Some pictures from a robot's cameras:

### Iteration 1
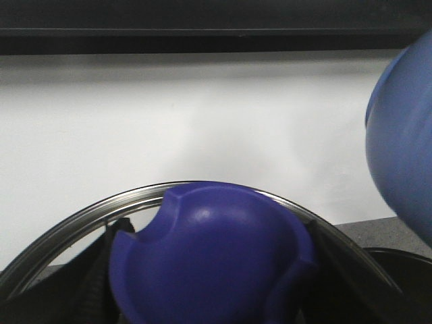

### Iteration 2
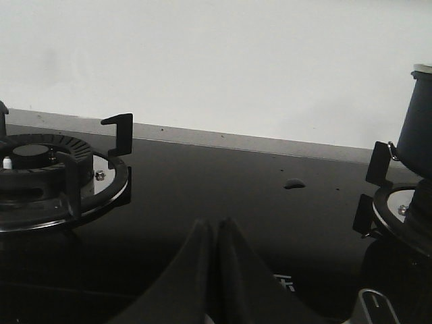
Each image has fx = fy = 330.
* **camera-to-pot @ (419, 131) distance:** 11.5 inches
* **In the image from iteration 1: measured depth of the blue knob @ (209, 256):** 4.2 inches
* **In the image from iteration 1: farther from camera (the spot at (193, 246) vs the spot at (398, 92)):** the spot at (398, 92)
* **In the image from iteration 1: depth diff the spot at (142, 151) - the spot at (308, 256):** 12.6 inches
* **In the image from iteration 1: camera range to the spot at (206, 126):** 16.7 inches
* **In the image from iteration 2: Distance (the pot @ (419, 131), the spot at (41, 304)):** 12.3 inches
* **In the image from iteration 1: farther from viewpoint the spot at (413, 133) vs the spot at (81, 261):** the spot at (413, 133)
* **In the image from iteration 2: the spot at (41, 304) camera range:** 7.9 inches
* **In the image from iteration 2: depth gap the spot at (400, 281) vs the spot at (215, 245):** 5.6 inches
